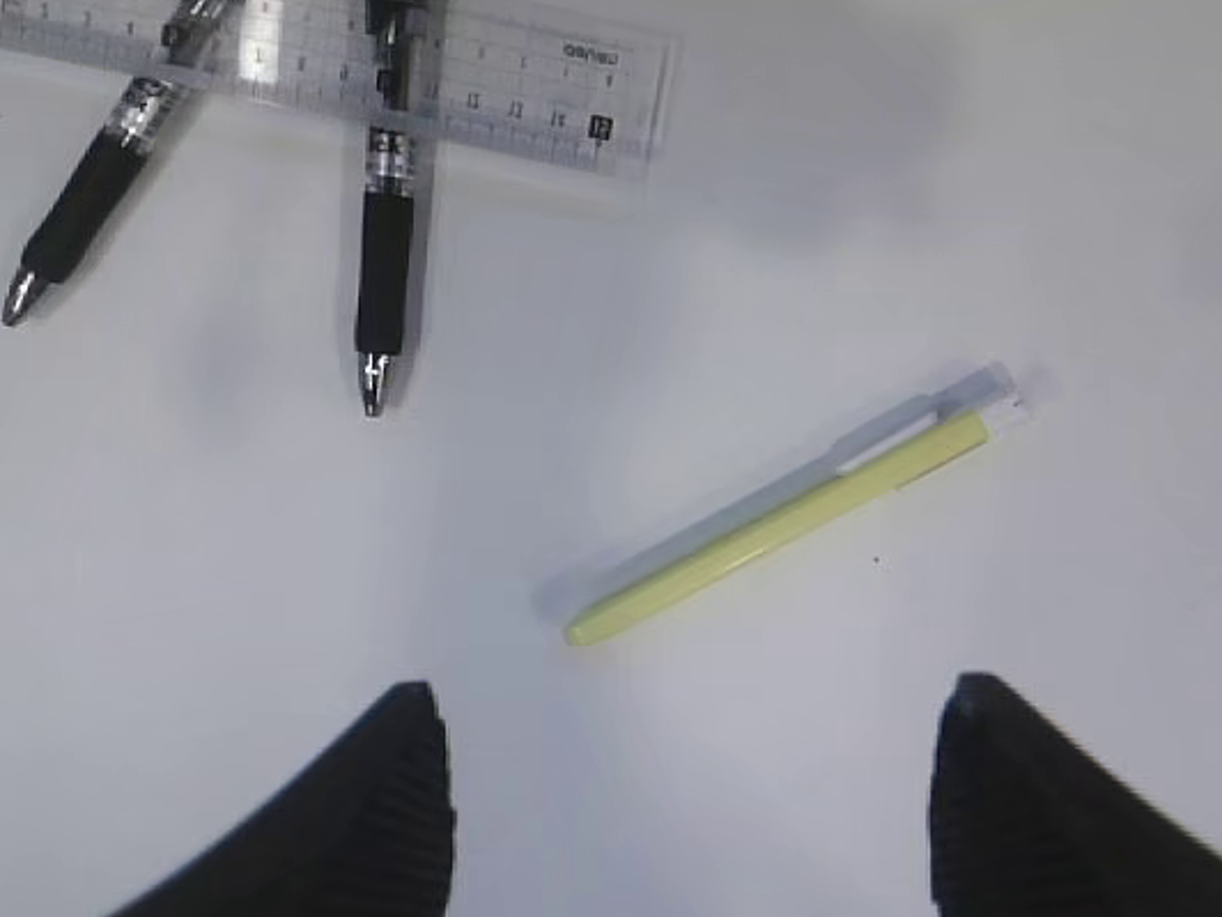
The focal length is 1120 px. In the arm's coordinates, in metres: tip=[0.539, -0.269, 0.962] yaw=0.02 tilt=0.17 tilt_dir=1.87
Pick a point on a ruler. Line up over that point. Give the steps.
Ruler: at (554, 86)
Spot straight below the gripper: (701, 400)
Gap right in the image ≈ -0.034 m
Gap up in the image ≈ 0.075 m
Image right, in the arm's axes = (cos(yaw), sin(yaw)) = (cos(0.02), sin(0.02)) = (1.000, 0.020)
Image up, in the arm's axes = (-sin(yaw), cos(yaw)) = (-0.020, 1.000)
Move = gap right × image right + gap up × image up = -0.034 × (1.000, 0.020) + 0.075 × (-0.020, 1.000) = (-0.036, 0.074) m
Target = tip + move = (0.539, -0.269) + (-0.036, 0.074) = (0.503, -0.195) m
Length of the move = √((-0.036)² + 0.074²) = 0.082 m
Lined up to begin with (within 0.02 m)? 0.082 ≥ 0.02, so no
